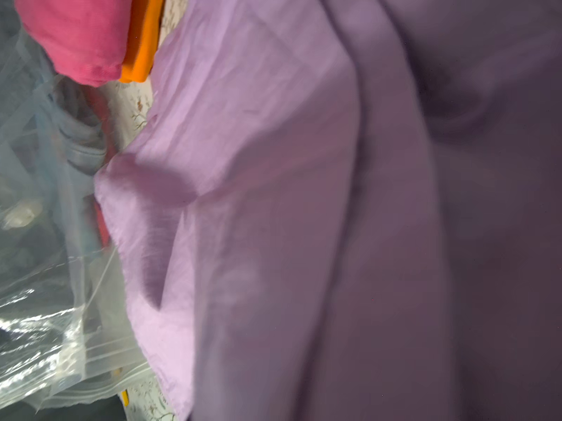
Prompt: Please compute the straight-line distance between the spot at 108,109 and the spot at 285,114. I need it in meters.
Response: Roughly 0.367 m.

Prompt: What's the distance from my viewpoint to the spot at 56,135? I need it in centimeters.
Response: Looks like 26.3 cm.

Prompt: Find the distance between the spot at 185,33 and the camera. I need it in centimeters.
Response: The depth is 14.5 cm.

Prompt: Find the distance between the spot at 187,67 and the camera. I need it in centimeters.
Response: Maybe 14.2 cm.

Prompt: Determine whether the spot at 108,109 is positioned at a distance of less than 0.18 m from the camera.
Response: no

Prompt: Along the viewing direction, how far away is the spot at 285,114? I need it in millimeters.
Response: Depth: 87 mm.

